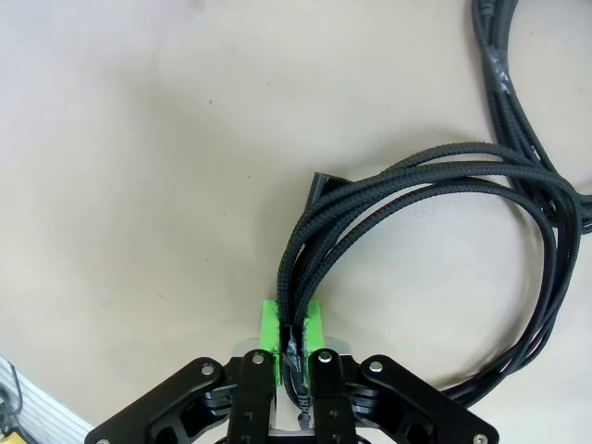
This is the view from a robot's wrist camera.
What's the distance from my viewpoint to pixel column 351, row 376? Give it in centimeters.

It's roughly 10.3 centimeters from the lens.

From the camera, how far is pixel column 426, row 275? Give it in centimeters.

Close to 15.8 centimeters.

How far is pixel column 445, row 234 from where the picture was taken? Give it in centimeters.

15.2 centimeters from the camera.

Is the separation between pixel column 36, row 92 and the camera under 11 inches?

Yes.

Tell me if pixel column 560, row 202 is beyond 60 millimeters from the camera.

Yes.

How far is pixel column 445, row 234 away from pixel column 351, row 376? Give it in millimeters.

My estimate is 87 millimeters.

